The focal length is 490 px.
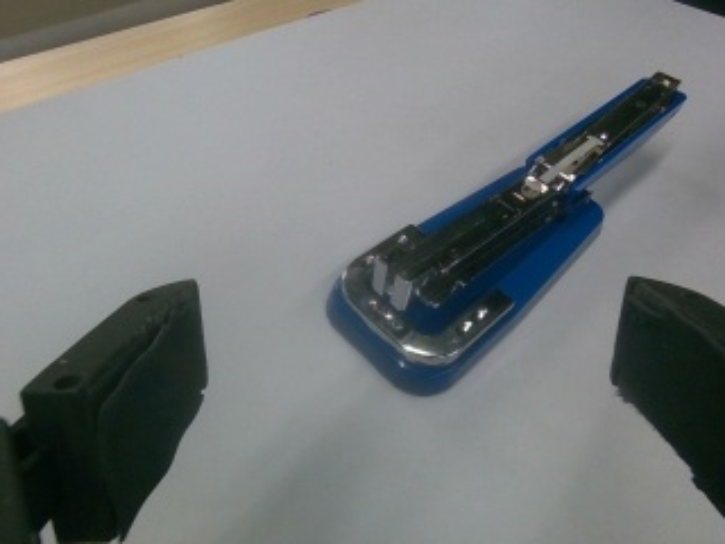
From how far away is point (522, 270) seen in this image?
0.20 meters

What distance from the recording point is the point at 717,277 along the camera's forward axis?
218mm

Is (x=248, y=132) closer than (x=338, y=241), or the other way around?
(x=338, y=241)

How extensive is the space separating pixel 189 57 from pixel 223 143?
0.10m

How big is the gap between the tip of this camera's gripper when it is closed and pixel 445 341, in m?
0.06

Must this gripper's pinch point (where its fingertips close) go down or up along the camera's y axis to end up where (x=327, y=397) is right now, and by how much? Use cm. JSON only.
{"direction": "down", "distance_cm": 3.5}

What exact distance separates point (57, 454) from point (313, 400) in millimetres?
107

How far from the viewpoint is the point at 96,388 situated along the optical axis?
0.06 metres

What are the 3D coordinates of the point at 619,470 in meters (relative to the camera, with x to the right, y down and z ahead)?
(0.083, 0.064, 0.159)

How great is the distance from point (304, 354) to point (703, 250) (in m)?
0.19

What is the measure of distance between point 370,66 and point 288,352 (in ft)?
0.72

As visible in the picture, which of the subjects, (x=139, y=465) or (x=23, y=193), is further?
(x=23, y=193)

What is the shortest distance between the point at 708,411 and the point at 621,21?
441mm

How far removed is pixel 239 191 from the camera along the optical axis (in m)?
0.23

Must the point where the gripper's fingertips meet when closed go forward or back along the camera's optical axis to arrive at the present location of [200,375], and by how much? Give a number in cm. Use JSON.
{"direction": "back", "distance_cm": 2.2}

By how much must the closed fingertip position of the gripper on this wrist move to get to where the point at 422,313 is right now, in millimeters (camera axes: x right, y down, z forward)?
(11, 7, 55)

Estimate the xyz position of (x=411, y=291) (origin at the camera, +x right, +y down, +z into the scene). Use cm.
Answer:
(1.6, 0.6, 15.7)

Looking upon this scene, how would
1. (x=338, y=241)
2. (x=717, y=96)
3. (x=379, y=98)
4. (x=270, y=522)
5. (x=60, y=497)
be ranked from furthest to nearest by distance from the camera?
(x=717, y=96) > (x=379, y=98) > (x=338, y=241) > (x=270, y=522) > (x=60, y=497)

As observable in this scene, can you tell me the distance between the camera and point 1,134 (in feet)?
0.81

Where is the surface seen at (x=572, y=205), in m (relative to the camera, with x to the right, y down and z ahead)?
(0.091, -0.029, 0.214)

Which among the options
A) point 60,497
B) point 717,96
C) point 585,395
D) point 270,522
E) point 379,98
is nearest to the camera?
point 60,497

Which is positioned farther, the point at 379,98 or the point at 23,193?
the point at 379,98

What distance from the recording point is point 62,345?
17.3cm

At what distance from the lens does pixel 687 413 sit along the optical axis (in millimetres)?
68

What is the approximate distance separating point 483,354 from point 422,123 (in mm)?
153

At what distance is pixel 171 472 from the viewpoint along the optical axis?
148 millimetres

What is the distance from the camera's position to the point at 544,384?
0.18 metres
